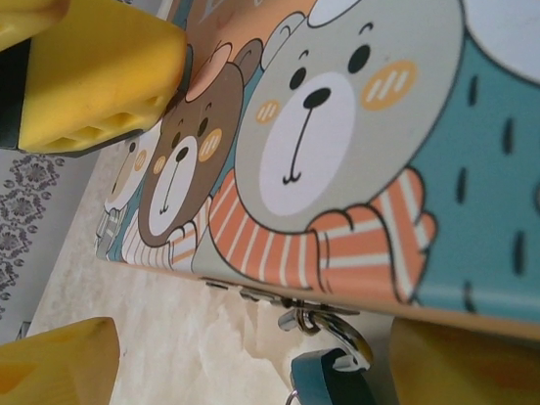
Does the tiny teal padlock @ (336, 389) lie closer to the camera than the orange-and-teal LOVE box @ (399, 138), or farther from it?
Farther.
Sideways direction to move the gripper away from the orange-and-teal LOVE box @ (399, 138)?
Left.
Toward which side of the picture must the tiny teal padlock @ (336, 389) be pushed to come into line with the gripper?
Left.
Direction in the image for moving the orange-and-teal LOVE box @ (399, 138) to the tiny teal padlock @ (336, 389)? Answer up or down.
Down.
